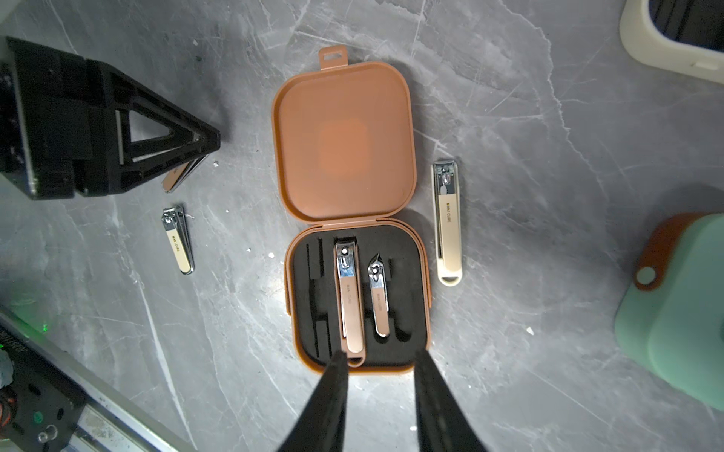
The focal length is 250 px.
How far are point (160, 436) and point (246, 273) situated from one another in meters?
0.17

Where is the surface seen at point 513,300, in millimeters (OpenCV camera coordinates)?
(112, 55, 192)

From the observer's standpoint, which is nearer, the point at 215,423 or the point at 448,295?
the point at 448,295

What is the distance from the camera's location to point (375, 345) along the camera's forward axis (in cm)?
19.3

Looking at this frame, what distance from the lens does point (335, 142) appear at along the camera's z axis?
190 mm

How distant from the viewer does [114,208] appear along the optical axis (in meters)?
0.24

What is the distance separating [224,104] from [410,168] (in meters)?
0.17

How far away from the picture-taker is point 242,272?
22.2cm

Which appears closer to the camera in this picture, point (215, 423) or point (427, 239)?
point (427, 239)

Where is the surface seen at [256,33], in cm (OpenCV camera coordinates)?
(-9.4, -15.2, 21.7)

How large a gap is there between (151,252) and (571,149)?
360mm

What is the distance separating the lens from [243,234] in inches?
8.72

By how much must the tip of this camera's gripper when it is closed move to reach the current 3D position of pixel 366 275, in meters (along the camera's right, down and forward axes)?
(0.000, -0.013, 0.100)

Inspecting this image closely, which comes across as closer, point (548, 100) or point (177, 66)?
point (548, 100)

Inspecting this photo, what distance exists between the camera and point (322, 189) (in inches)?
7.65

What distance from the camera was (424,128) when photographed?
19.9 cm

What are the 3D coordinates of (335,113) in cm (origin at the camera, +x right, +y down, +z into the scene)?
(-2.2, -7.6, 18.8)

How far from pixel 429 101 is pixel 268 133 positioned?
13.5cm

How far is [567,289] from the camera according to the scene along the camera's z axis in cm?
18.7

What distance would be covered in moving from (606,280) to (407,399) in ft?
0.56

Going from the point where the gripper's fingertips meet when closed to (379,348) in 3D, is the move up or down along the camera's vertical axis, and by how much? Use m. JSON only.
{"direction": "down", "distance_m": 0.038}

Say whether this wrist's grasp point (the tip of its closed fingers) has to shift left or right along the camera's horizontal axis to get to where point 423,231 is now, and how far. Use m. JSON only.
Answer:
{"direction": "right", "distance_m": 0.045}

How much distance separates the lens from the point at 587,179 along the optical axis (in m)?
0.18

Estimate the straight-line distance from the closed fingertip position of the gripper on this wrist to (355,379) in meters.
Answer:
0.14

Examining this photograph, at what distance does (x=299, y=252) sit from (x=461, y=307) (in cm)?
13.3
